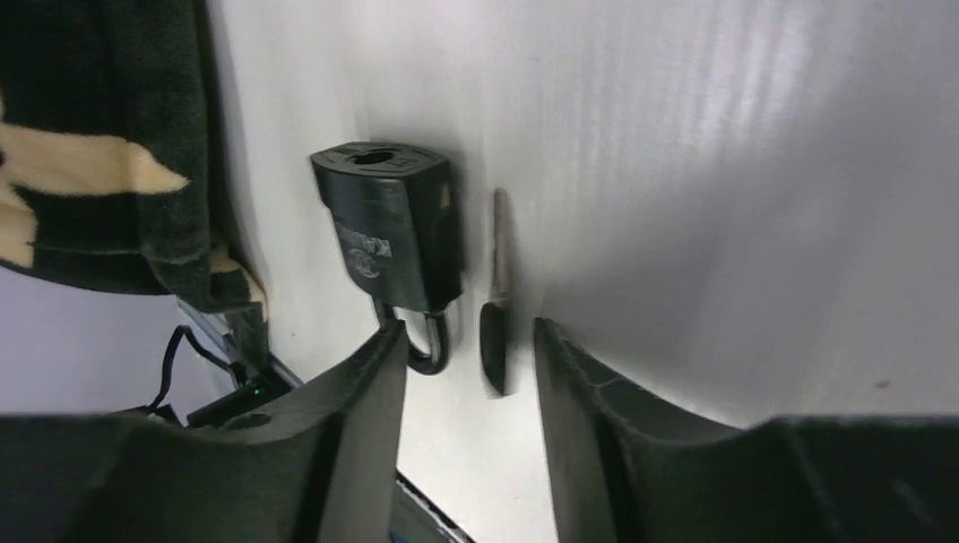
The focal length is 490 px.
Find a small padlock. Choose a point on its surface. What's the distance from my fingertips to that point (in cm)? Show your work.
Where the fingertips would meet: at (471, 328), depth ≈ 15.0 cm
Small padlock: at (385, 181), depth ≈ 14.0 cm
Ahead = object depth - fingertip depth = 14.0 - 15.0 = -1.0 cm
Right of the fingertips ≈ -2.5 cm
Down from the fingertips ≈ -4.3 cm
Distance = √(ahead² + right² + down²) = √((-1.0)² + (-2.5)² + (-4.3)²) = 5.1 cm
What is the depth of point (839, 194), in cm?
8.6
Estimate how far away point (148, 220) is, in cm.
27.5
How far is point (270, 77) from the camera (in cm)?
22.3
